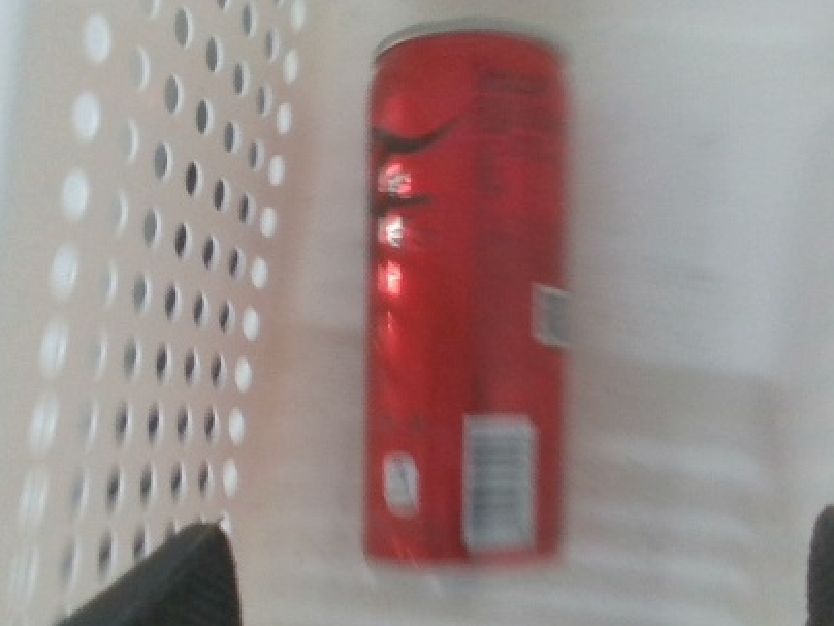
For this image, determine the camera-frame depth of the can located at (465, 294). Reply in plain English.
Depth: 9.2 inches.

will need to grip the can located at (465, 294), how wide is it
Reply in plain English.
Roughly 1.8 inches.

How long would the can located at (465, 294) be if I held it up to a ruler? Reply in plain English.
Approximately 5.3 inches.

